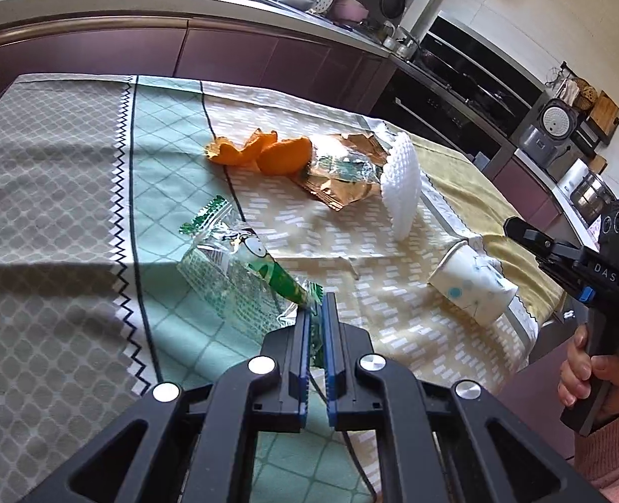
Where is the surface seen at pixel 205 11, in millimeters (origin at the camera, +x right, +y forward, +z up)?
(-237, 505, 526)

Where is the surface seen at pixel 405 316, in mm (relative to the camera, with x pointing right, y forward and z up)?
(81, 248, -56)

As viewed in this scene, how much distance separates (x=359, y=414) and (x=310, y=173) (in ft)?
0.864

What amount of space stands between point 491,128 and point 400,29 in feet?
3.258

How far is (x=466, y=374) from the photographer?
23.4 centimetres

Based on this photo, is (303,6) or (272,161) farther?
(303,6)

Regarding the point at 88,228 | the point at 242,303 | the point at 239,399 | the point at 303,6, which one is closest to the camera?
the point at 239,399

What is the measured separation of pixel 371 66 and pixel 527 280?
5.082 ft

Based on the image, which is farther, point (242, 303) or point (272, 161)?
point (272, 161)

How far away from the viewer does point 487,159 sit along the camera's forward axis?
1543 millimetres

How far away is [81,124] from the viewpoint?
0.211 meters

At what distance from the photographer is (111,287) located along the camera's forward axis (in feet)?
0.494

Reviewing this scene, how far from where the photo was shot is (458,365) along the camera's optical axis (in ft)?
0.781

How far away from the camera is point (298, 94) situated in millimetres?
1124

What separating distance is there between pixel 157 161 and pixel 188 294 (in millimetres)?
130

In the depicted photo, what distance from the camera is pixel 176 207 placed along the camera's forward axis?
0.214 meters

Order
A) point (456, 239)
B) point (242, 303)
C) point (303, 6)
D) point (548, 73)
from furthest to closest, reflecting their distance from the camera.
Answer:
point (548, 73)
point (303, 6)
point (456, 239)
point (242, 303)

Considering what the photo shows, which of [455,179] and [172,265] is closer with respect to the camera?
[172,265]

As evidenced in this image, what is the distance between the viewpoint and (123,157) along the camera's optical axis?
0.214 meters

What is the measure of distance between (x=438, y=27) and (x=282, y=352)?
2414 millimetres

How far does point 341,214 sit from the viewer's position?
0.305 m

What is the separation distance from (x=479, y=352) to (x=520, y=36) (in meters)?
2.375

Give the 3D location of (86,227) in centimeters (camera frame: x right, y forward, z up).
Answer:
(-14.6, 16.4, 1.2)
